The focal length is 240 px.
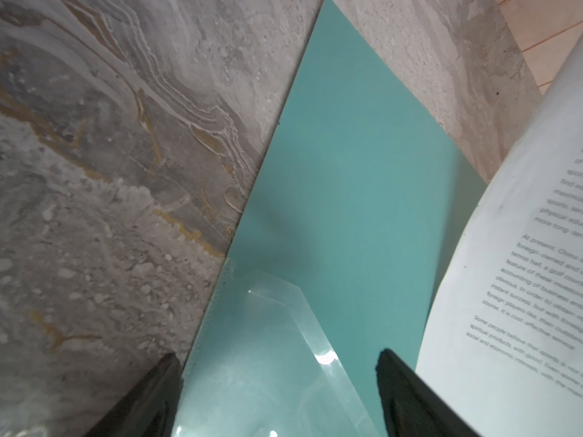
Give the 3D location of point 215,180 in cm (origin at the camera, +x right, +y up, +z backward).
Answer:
(-3.4, 1.5, -10.6)

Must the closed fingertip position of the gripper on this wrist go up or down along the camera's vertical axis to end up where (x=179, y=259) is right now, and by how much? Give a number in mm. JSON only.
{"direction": "up", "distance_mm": 38}

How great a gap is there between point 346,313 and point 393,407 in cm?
6.2

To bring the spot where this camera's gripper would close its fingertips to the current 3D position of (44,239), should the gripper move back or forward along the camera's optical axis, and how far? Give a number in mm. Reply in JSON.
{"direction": "back", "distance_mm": 17}

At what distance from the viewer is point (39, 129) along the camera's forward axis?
7.6 centimetres

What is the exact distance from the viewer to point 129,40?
0.09 metres

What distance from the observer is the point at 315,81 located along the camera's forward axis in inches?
5.42

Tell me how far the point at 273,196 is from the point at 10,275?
0.10 meters

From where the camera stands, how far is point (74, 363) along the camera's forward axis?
78mm

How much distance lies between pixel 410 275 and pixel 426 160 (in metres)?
0.08

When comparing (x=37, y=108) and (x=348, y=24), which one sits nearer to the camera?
(x=37, y=108)

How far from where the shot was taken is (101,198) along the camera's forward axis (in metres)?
0.08

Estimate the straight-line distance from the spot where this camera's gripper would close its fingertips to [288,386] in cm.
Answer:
3.8

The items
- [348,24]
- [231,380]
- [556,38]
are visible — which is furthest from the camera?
[556,38]

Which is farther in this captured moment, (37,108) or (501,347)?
(501,347)

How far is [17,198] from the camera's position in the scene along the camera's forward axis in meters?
0.07

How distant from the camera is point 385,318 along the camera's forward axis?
161mm

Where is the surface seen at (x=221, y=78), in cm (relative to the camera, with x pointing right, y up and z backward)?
(-3.2, 5.8, -11.0)

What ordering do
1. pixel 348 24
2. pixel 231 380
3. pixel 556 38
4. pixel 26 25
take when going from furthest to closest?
pixel 556 38
pixel 348 24
pixel 231 380
pixel 26 25

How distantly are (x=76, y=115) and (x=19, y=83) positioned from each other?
1.6 centimetres

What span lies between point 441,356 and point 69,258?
231 mm

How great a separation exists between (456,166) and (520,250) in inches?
3.01

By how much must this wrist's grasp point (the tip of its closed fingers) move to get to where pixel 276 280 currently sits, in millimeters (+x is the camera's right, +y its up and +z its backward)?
(-2, 24, -27)

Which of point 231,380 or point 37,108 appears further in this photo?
point 231,380

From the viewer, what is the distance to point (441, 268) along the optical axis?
199 mm

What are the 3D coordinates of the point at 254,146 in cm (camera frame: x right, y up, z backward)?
(-1.8, 3.2, -11.7)

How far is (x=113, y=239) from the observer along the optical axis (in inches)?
3.36
